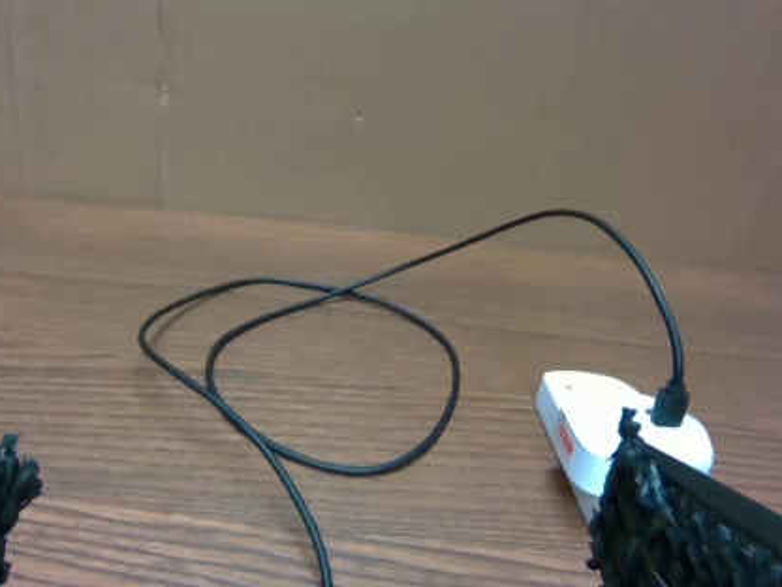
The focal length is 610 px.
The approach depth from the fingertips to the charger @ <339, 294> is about 14.6in.
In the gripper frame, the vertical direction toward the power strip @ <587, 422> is down.
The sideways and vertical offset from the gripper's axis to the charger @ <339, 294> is 0.7in right and 6.9in down.
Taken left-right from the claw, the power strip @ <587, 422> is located 5.4in right.
